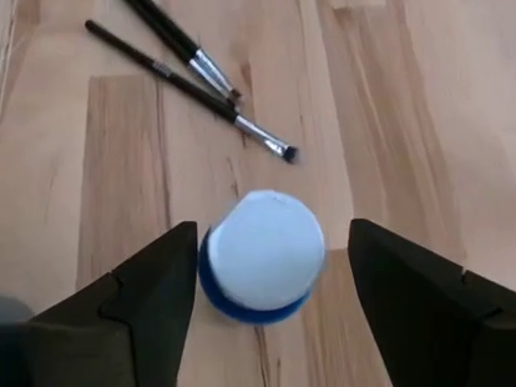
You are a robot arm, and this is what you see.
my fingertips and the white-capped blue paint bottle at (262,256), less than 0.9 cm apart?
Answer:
No
